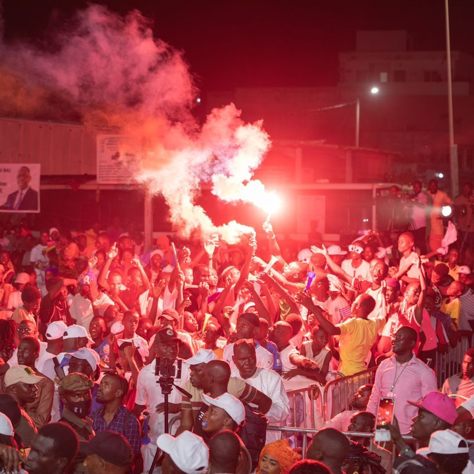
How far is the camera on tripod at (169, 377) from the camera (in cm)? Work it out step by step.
Edges: (168, 356), (168, 393)
Real span ≈ 34.4 cm
Span in pixels = 393 - 356 = 37 px
Focal length ≈ 770 px
Distance = focal length * real span / span in pixels = 770 * 34.4 / 37 = 715.9 cm
